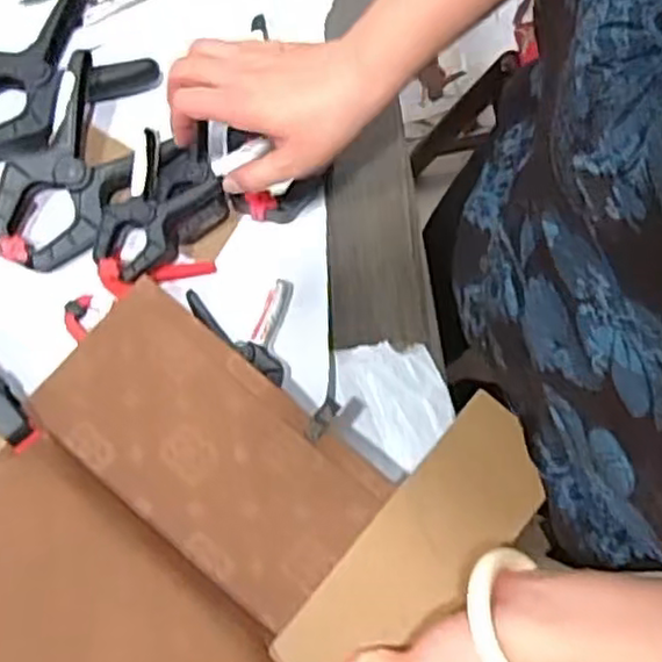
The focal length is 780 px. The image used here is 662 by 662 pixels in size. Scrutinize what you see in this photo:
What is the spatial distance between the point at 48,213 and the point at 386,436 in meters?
0.33

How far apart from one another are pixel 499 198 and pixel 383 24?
130mm

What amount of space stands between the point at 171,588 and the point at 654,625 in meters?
0.28

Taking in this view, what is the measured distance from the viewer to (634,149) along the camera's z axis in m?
0.22

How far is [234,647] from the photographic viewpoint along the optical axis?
0.51 meters

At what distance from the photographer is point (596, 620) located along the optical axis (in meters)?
0.44

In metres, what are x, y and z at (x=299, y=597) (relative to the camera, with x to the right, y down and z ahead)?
(-0.022, 0.175, 0.527)

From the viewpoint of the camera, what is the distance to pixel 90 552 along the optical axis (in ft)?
1.66

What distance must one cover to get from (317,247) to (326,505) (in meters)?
0.21

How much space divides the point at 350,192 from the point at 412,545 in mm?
284

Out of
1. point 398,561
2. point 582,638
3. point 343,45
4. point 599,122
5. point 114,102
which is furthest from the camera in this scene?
point 114,102

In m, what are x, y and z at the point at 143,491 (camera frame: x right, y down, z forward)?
(-0.130, 0.110, 0.536)

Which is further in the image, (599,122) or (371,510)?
(371,510)

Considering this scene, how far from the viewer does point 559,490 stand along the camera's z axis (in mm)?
537

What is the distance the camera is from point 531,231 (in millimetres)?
394

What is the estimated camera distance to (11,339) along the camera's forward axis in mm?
601

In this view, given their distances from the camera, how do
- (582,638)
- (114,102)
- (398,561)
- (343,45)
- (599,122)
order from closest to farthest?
(599,122) → (582,638) → (343,45) → (398,561) → (114,102)

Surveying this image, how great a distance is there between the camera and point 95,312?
0.60m

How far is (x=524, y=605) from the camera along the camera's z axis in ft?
1.53

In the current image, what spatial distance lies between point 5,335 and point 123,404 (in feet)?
0.44

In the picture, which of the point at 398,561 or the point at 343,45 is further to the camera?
the point at 398,561

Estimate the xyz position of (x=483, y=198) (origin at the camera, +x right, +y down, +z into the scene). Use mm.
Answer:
(98, -87, 509)

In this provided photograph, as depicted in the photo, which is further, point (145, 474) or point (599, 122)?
point (145, 474)
